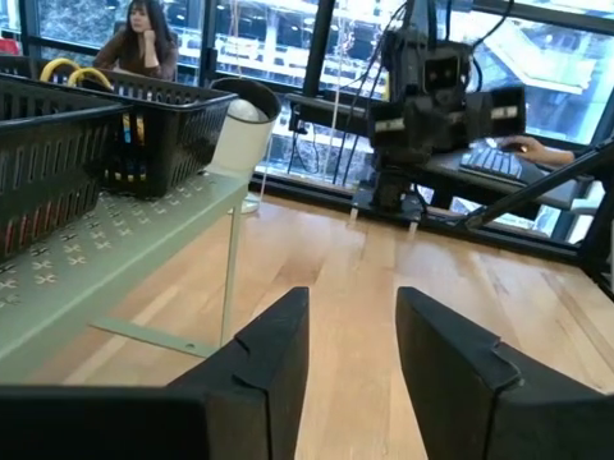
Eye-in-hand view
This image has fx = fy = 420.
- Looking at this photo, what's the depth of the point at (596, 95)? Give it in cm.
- It's 320.1 centimetres away.
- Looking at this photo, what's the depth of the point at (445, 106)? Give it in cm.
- It's 50.4 centimetres away.
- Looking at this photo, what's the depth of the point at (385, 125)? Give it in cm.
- It's 51.8 centimetres away.
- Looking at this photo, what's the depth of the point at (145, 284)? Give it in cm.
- It's 42.4 centimetres away.
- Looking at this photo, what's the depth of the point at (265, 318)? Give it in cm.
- It's 8.3 centimetres away.
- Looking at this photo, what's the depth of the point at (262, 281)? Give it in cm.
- It's 46.8 centimetres away.
